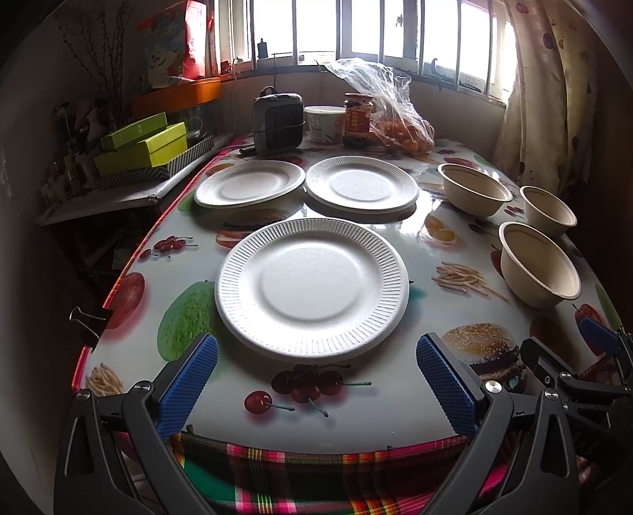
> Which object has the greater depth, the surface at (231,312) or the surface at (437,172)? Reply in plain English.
Of the surface at (231,312) and the surface at (437,172), the one with the larger depth is the surface at (437,172).
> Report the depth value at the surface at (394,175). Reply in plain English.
From where the picture was taken, the surface at (394,175) is about 0.374m away.
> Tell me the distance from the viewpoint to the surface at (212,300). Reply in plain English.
The distance between the camera and the surface at (212,300) comes out to 0.212m.
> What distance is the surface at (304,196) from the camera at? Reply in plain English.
The estimated depth of the surface at (304,196) from the camera is 0.342m.
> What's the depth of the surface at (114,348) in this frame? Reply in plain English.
Along the camera's viewing axis, the surface at (114,348) is 0.166m out.
